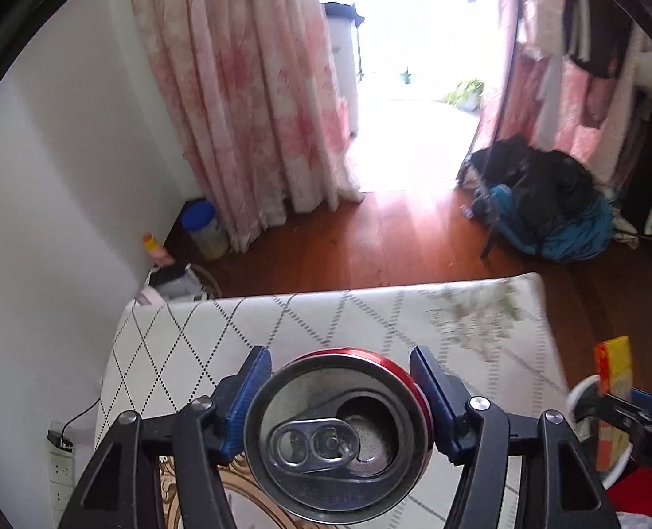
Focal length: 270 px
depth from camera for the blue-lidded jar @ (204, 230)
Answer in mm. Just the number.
844
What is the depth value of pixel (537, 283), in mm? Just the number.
285
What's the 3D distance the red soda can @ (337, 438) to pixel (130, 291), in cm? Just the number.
87.6
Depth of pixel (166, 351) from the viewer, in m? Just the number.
0.280
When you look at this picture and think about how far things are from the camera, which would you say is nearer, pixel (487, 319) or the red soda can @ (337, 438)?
red soda can @ (337, 438)
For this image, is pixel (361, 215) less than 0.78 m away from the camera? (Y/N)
N.
